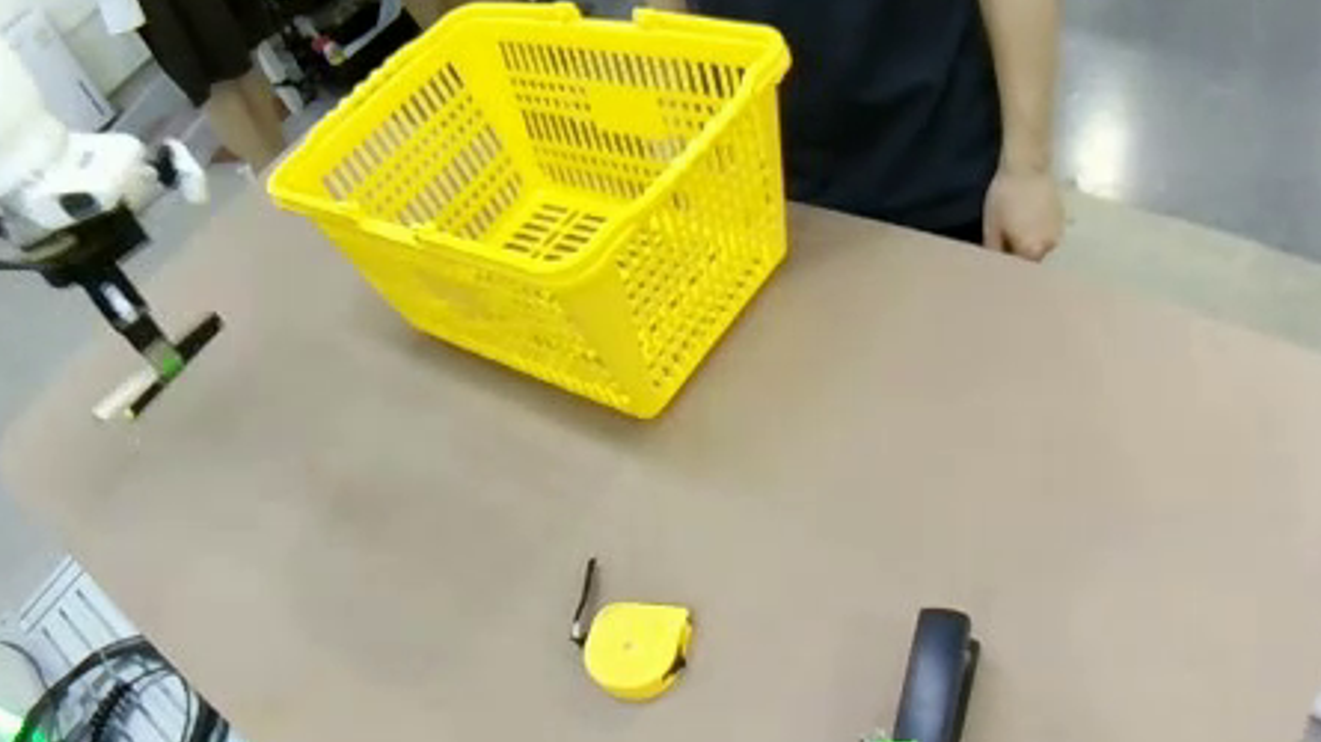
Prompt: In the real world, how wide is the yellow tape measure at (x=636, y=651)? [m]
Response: 0.064 m

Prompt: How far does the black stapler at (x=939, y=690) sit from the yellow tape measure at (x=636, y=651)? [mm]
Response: 187 mm

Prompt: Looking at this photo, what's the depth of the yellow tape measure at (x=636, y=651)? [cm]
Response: 63.0 cm

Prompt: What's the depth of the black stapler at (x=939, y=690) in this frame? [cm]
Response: 51.3 cm

